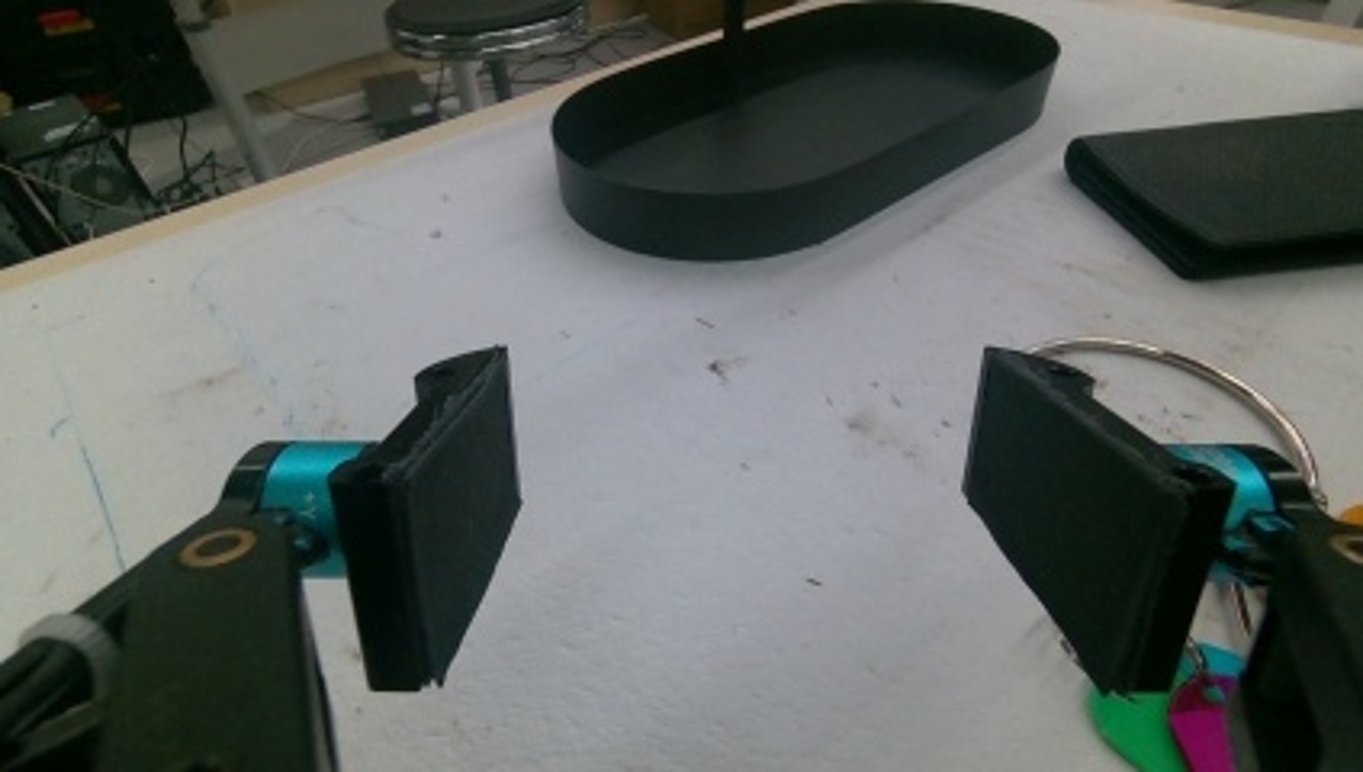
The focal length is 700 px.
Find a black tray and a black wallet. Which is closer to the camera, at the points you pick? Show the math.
Black tray: at (740, 146), depth: about 35.9 cm
Black wallet: at (1232, 194), depth: about 27.2 cm
Comparison: 27.2 < 35.9
Answer: black wallet
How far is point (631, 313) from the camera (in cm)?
26.0
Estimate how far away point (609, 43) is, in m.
2.502
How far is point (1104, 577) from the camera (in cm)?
7.8
